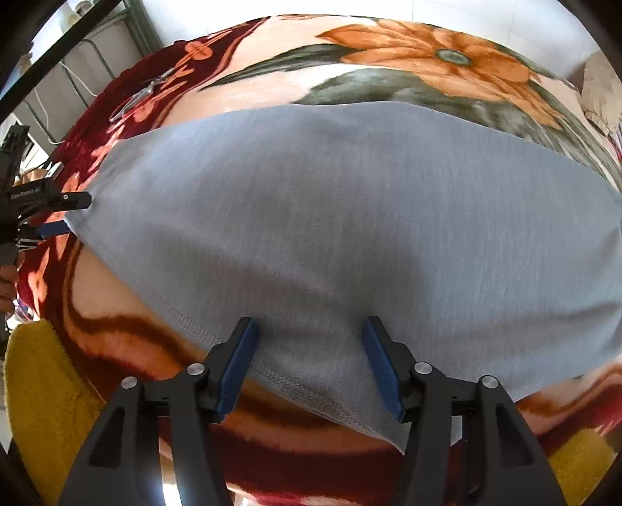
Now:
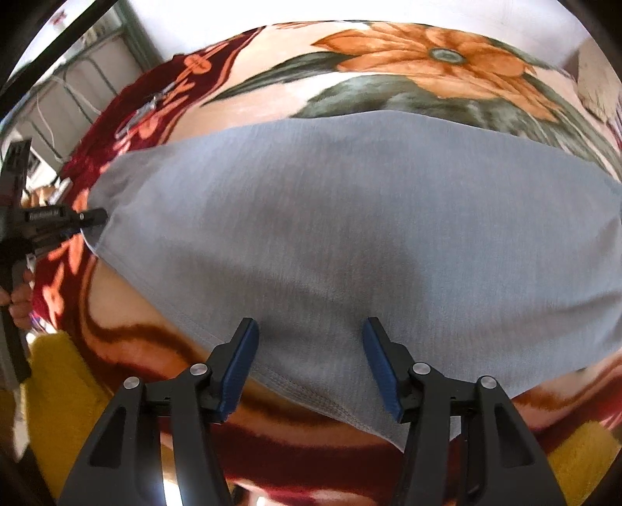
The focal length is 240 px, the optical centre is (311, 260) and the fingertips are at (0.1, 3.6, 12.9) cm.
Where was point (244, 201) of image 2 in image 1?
[239, 188]
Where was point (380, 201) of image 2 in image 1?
[383, 195]
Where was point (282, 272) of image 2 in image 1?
[280, 267]
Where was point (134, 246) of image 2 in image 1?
[121, 233]
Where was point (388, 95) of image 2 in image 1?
[394, 88]
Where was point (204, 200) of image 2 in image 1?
[196, 186]
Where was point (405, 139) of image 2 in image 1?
[411, 131]
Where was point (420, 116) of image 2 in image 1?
[427, 110]
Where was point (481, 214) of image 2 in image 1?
[483, 212]
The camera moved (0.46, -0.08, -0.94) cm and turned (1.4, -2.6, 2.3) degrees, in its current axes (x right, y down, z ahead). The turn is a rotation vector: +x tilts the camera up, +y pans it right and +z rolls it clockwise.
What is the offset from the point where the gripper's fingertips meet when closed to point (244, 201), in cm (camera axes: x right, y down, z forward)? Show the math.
Match in image 1: (239, 188)
Lens distortion: small
With the camera's turn undone = (239, 188) rotated by (-1.4, 2.6, -2.3) degrees = (249, 198)
Parallax in x = 249 - 244 = 5 px, too small to triangulate
Depth by eye ≈ 15.4 cm
Right of the camera ≈ -4.5 cm
Down from the camera ≈ -4.0 cm
From the fingertips = (right, down, depth) - fingertips = (-4.5, -4.0, 15.4) - (0.1, 3.6, 12.9) = (-4.6, -7.6, 2.5) cm
Between the fingers? no
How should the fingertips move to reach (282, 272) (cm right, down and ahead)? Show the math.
Match in image 1: (280, 267)
Lens distortion: small
With the camera's turn undone = (280, 267) rotated by (-1.4, 2.6, -2.3) degrees = (291, 274)
Parallax in x = 291 - 282 = 9 px, too small to triangulate
Depth by eye ≈ 13.1 cm
Right of the camera = (x - centre x) × depth / focal length = (282 - 311) × 13.1 / 240 = -1.6 cm
Down from the camera = (y - centre y) × depth / focal length = (272 - 260) × 13.1 / 240 = 0.7 cm
From the fingertips = (right, down, depth) - fingertips = (-1.6, 0.7, 13.1) - (0.1, 3.6, 12.9) = (-1.7, -2.9, 0.2) cm
Between the fingers? no
